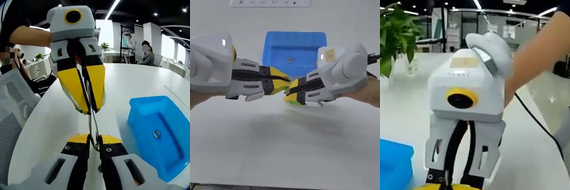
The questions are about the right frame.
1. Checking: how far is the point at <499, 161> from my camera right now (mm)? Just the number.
159
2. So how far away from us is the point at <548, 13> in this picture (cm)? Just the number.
549.2
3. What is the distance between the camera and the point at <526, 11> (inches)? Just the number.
214.2
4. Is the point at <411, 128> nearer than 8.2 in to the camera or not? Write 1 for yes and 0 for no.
0
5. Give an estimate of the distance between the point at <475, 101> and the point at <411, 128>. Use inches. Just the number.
10.3
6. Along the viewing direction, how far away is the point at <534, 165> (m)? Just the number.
0.275
